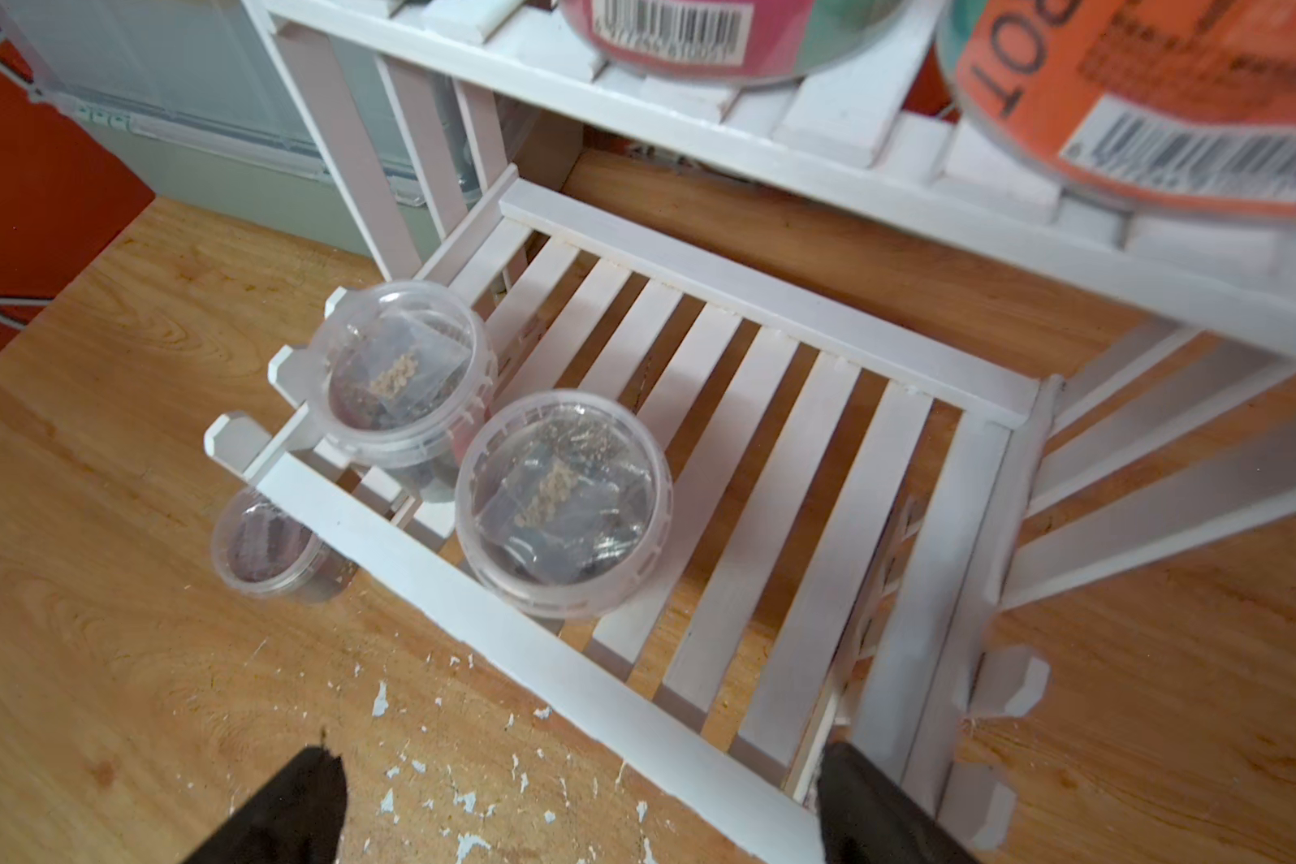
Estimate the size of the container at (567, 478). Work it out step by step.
True span: about 7.0 cm
Edge pixels: (564, 390), (564, 618)
Span in pixels = 618 - 390 = 228 px
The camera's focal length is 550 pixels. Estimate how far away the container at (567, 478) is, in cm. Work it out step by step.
Distance = focal length * true span / span in pixels = 550 * 7.0 / 228 = 16.9 cm
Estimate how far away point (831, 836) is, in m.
0.09
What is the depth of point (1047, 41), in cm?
8.7
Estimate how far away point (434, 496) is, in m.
0.24
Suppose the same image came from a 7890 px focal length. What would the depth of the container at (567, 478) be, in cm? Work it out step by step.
Distance = focal length * true span / span in pixels = 7890 * 7.0 / 228 = 242.2 cm
